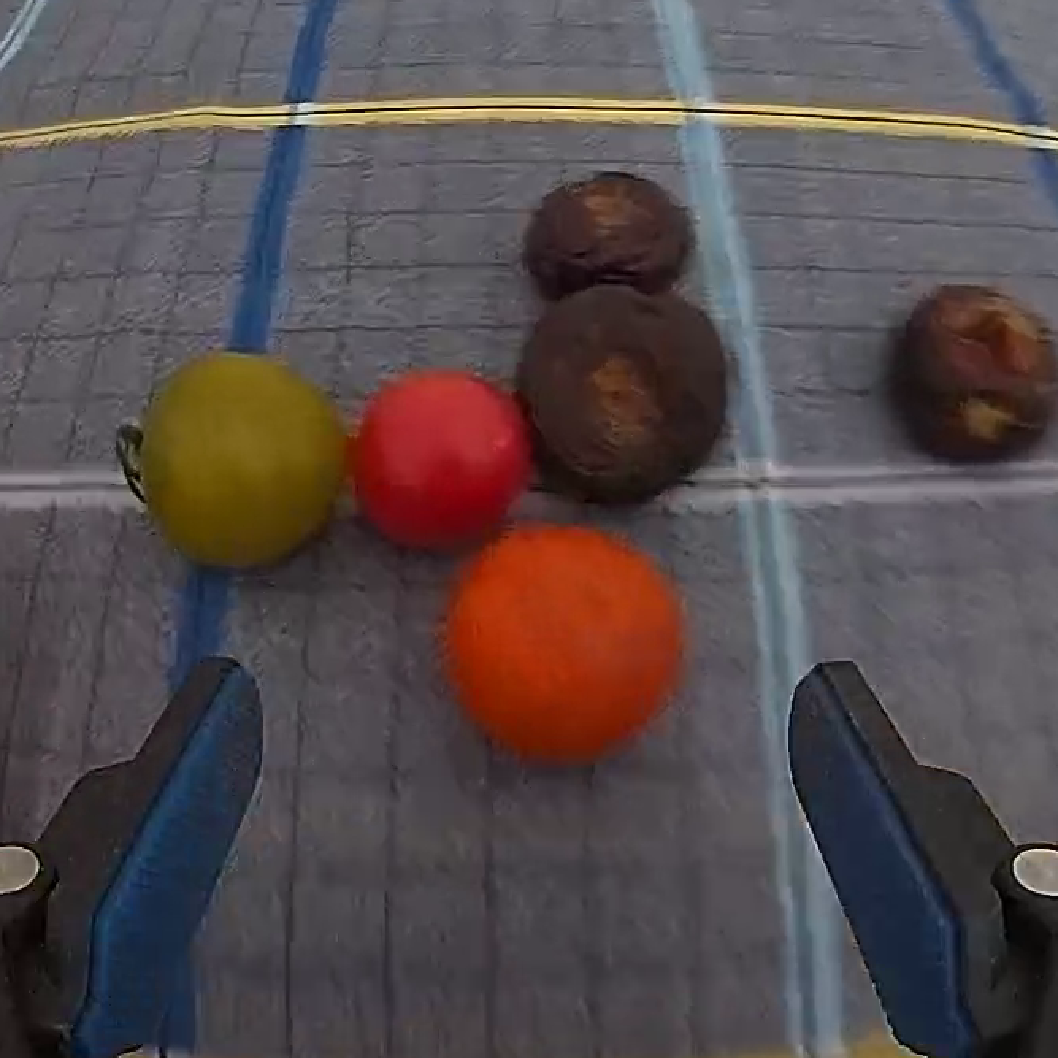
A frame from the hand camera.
the green fruit located at <241, 479>/the desk located at <835, 11> closer to camera ... green fruit
the red fruit located at <440, 457> - width (cm) ... 3
d(the orange located at <563, 643>, the red fruit located at <440, 457>) (cm) ... 4
camera depth of the red fruit located at <440, 457> (cm) ... 16
